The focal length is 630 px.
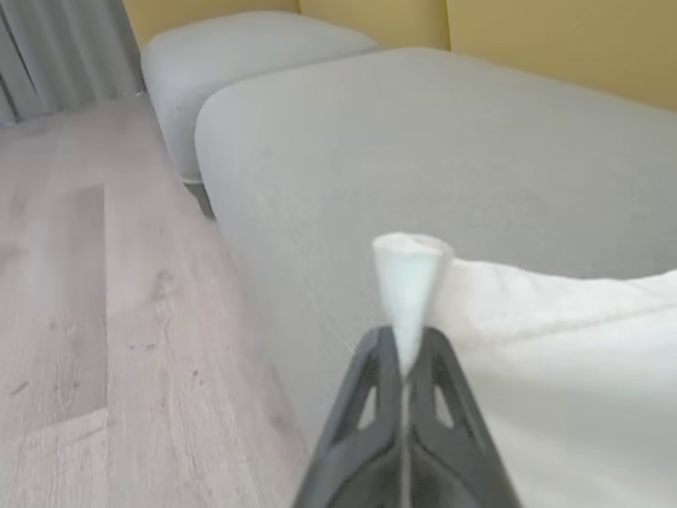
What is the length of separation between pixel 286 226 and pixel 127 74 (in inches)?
112.05

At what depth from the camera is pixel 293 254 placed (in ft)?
2.097

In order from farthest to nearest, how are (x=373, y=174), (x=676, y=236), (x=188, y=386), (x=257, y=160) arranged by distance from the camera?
1. (x=188, y=386)
2. (x=257, y=160)
3. (x=373, y=174)
4. (x=676, y=236)

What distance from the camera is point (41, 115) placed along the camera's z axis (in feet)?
10.452

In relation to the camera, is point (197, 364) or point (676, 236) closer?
point (676, 236)

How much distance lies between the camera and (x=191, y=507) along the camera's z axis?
0.801 metres

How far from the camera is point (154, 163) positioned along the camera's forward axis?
215.4cm

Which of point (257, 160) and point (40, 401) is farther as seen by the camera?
point (40, 401)

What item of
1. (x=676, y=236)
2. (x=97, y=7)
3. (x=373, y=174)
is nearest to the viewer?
(x=676, y=236)

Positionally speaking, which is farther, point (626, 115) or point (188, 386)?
point (188, 386)

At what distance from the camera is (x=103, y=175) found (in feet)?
6.943

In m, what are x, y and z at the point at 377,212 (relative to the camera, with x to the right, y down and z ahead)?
(0.038, -0.041, 0.624)

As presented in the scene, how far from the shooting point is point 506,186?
23.62 inches

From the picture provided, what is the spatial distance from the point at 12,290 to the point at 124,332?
41.4cm

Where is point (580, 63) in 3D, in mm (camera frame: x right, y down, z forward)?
(392, -309, 1008)

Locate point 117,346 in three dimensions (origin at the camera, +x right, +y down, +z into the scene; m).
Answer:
(-0.402, 0.170, 1.187)

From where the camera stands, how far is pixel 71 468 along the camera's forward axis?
2.981 feet

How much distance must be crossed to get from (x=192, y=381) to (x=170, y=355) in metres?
0.098

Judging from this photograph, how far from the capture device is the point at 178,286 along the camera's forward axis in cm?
135.1

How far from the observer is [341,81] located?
1111 mm

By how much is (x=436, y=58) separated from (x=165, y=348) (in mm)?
734

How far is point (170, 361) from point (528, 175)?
73.5 centimetres

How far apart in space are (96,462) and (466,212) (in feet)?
2.178
